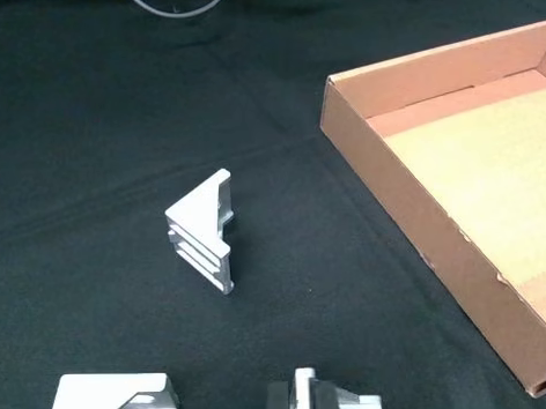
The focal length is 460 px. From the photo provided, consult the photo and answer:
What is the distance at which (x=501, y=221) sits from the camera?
0.876 feet

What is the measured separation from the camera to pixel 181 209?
21.4 centimetres

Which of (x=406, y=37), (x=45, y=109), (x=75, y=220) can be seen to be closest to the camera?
(x=75, y=220)

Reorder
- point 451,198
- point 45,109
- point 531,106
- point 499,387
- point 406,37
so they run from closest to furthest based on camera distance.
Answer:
point 499,387, point 451,198, point 45,109, point 531,106, point 406,37

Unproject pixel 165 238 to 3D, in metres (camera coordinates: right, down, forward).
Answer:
(-0.058, 0.019, 0.244)

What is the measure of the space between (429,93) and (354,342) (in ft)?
0.657

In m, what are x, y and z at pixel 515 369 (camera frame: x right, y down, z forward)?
(0.112, 0.076, 0.205)

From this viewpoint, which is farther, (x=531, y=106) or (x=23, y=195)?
(x=531, y=106)

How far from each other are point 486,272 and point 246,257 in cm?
11.6

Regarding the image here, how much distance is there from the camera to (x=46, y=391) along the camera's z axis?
0.624ft

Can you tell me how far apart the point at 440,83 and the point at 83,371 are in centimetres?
29.0

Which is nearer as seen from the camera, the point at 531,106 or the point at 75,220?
the point at 75,220

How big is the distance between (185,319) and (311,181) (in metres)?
0.113

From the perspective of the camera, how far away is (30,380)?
192 mm

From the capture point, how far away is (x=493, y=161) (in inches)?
11.82

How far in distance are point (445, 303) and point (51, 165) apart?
0.237m

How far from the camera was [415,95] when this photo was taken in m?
0.325

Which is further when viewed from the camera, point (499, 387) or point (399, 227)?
point (399, 227)

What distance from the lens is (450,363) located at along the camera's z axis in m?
0.210

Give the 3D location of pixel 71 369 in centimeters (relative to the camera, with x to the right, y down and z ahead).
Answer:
(-9.0, 7.4, 19.7)

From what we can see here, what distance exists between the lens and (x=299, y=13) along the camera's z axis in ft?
1.323

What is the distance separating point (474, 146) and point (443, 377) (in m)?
0.167

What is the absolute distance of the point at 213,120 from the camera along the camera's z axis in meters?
0.306
